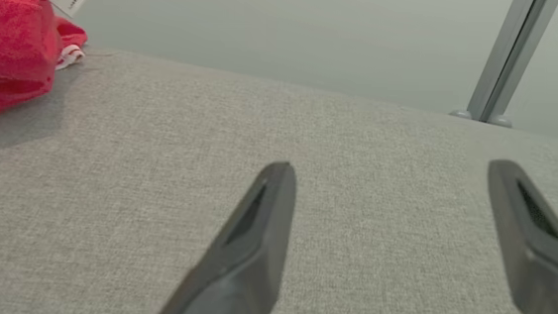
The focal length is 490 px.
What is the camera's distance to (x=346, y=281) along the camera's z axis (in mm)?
222

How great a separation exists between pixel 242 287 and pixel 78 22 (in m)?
0.676

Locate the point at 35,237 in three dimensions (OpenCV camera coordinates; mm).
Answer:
(-97, 33, 227)

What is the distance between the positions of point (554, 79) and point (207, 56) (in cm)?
50.5

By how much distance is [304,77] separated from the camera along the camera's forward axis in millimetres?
694

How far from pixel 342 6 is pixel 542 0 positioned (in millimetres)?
278

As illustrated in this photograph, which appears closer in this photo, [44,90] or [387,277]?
[387,277]

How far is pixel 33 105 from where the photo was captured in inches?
12.24

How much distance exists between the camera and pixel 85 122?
0.991 feet

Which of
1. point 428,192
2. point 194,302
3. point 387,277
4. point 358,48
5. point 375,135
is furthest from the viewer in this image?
point 358,48

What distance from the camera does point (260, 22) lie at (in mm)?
657

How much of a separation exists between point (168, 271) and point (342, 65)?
0.511 m

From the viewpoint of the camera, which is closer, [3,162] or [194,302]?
[194,302]

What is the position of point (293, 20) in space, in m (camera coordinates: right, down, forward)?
(0.020, -0.180, 0.650)

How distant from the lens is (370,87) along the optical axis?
693 mm

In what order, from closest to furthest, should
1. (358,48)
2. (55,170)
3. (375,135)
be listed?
(55,170) < (375,135) < (358,48)

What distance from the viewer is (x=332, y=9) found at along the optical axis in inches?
25.04

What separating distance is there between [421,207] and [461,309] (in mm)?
73

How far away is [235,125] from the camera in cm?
32.5

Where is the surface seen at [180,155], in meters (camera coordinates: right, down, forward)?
(-0.051, -0.001, 0.287)

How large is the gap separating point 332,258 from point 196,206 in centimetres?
7.1

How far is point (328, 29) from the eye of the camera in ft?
2.140

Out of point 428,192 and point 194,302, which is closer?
point 194,302
